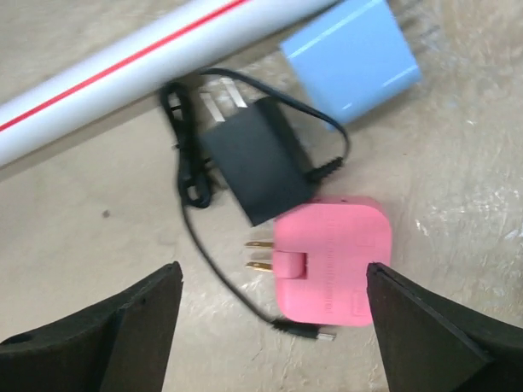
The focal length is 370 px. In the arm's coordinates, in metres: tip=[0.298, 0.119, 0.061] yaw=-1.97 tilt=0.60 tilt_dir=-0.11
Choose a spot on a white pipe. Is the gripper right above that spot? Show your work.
White pipe: pixel (211, 27)
Where the gripper would land: (290, 246)
Error right in the image: about -0.030 m
Error up in the image: about 0.097 m
Image right, in the arm's axes = (cos(yaw), sin(yaw)) = (cos(-1.97), sin(-1.97)) = (-0.389, -0.921)
Image up, in the arm's axes = (-sin(yaw), cos(yaw)) = (0.921, -0.389)
Move = error right * image right + error up * image up = -0.030 * (-0.389, -0.921) + 0.097 * (0.921, -0.389) = (0.101, -0.010) m
Target = tip + move = (0.298, 0.119) + (0.101, -0.010) = (0.399, 0.109) m
Distance to move = sqrt(0.101^2 + (-0.010)^2) = 0.101 m
Lined up (within 0.02 m)? 0.101 >= 0.02, so no
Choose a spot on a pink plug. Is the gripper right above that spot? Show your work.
Pink plug: pixel (332, 238)
Where the gripper would land: (290, 246)
Error right in the image: about 0.021 m
Error up in the image: about 0.005 m
Image right, in the arm's axes = (cos(yaw), sin(yaw)) = (cos(-1.97), sin(-1.97)) = (-0.389, -0.921)
Image up, in the arm's axes = (-sin(yaw), cos(yaw)) = (0.921, -0.389)
Move = error right * image right + error up * image up = 0.021 * (-0.389, -0.921) + 0.005 * (0.921, -0.389) = (-0.004, -0.021) m
Target = tip + move = (0.298, 0.119) + (-0.004, -0.021) = (0.294, 0.098) m
Distance to move = sqrt((-0.004)^2 + (-0.021)^2) = 0.021 m
Lined up (within 0.02 m)? 0.021 >= 0.02, so no
